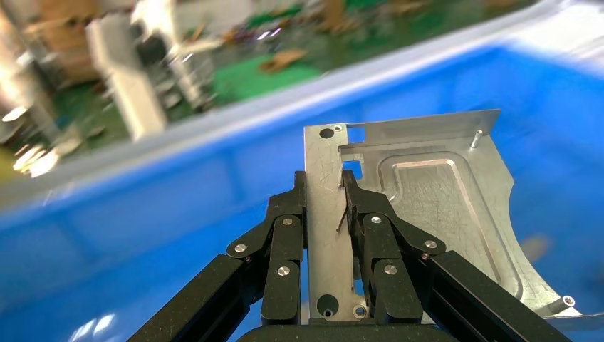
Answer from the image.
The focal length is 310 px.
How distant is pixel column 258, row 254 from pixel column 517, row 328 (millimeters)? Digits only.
77

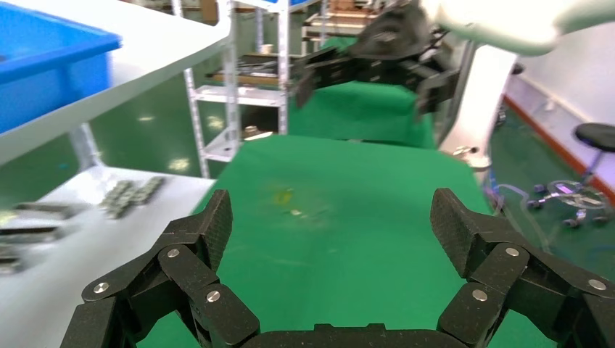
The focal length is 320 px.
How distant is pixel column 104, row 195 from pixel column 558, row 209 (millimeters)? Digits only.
2579

